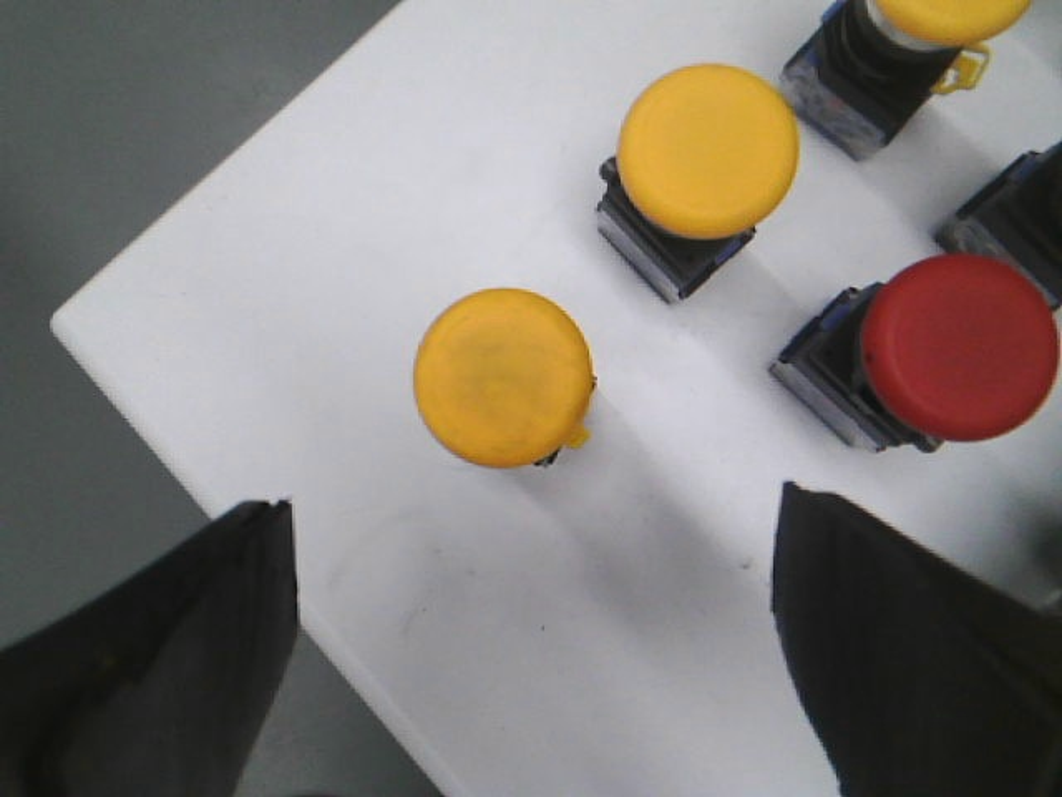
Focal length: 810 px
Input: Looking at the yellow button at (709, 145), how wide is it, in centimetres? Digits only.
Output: 4
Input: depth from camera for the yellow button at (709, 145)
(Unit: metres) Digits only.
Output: 0.17
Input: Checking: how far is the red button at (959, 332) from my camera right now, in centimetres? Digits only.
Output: 17
